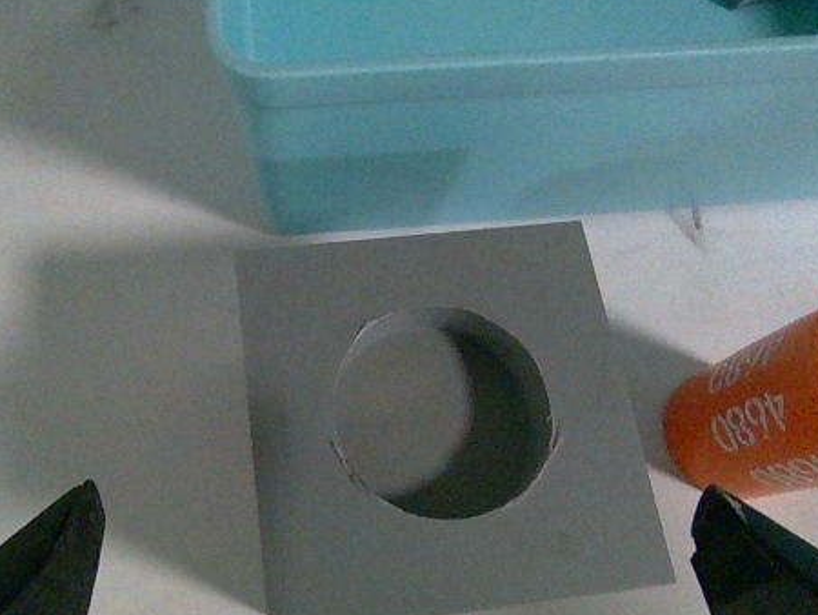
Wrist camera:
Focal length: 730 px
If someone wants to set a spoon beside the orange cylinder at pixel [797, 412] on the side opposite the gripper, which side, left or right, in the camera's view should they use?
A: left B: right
B
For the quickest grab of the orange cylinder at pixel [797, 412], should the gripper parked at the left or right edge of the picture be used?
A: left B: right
B
